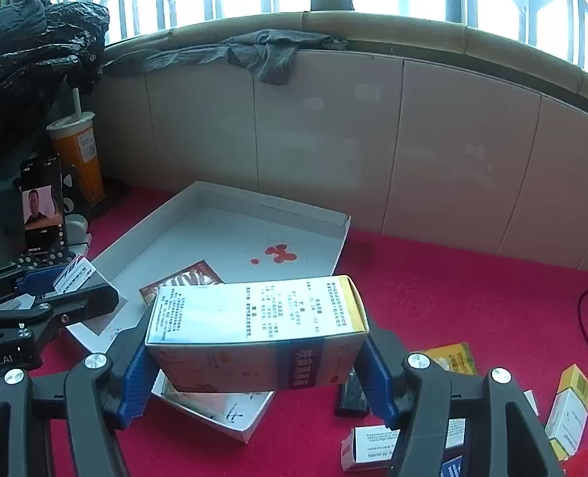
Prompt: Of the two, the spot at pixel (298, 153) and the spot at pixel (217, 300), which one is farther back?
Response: the spot at pixel (298, 153)

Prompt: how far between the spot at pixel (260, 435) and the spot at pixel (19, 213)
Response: 47.1 centimetres

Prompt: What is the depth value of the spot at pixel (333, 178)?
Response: 42.4 centimetres

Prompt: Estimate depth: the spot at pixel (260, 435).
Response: 21.5 centimetres

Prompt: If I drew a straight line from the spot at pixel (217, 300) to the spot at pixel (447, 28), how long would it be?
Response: 40.8 centimetres

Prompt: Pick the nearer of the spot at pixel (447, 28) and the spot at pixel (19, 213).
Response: the spot at pixel (447, 28)

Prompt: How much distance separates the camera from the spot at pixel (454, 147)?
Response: 34.6 centimetres

